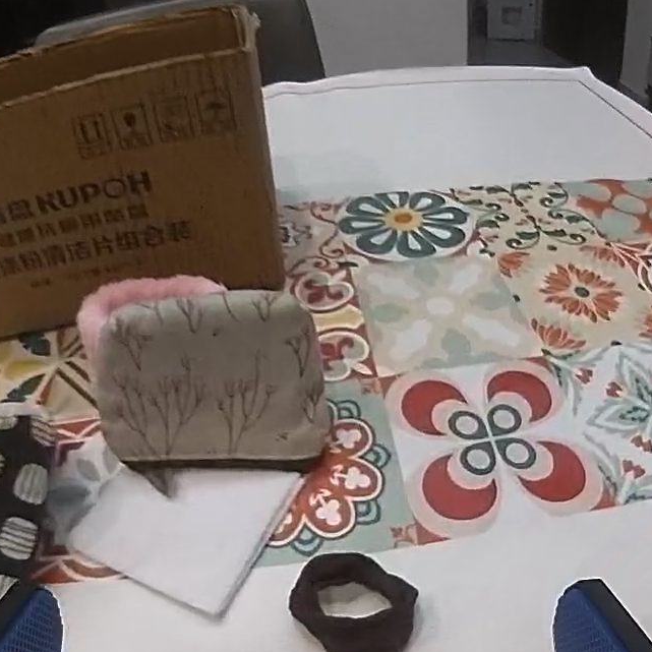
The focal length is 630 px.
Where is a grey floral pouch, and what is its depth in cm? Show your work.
Location: (215, 377)
Endpoints: (94, 379), (322, 379)
Size in the image = 322 − 94 = 228 px
True size ≈ 10.1 cm
Depth = focal length × true size / size in the image = 630 × 10.1 / 228 = 27.9 cm
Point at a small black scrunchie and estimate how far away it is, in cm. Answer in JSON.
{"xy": [367, 644], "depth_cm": 21.4}
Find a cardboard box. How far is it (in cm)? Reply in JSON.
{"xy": [34, 180], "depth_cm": 29.4}
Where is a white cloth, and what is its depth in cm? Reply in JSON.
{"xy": [192, 547], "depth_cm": 25.6}
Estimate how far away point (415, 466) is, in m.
0.279
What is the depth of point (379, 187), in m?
0.456
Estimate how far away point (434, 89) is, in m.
0.605
